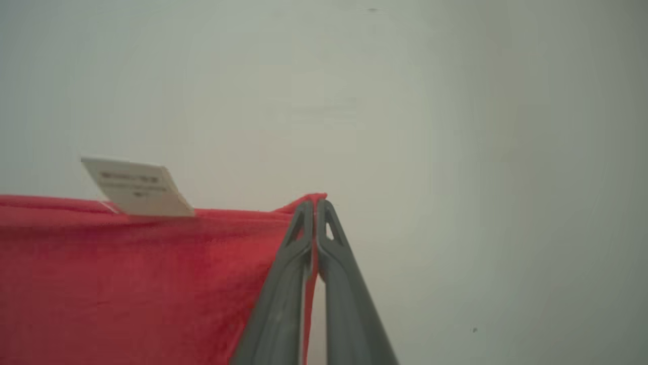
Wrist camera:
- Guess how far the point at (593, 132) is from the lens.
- 13.2 inches
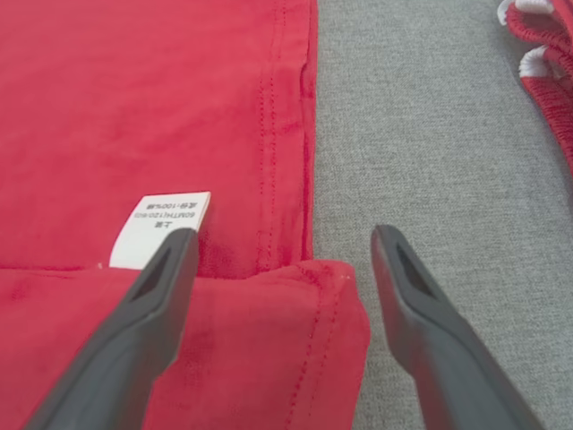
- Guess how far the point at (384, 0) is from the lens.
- 9.2 inches
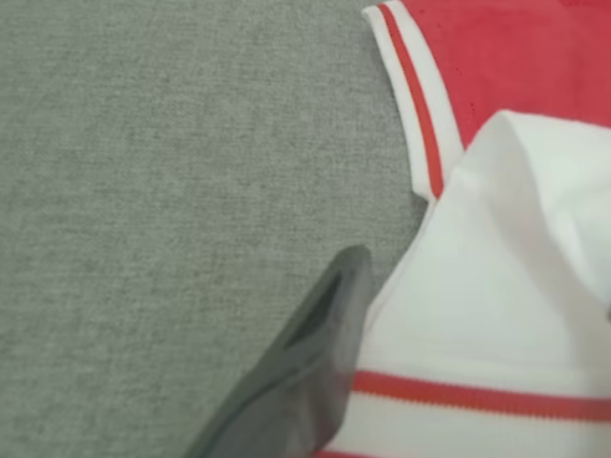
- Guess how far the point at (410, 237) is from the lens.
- 5.6 inches
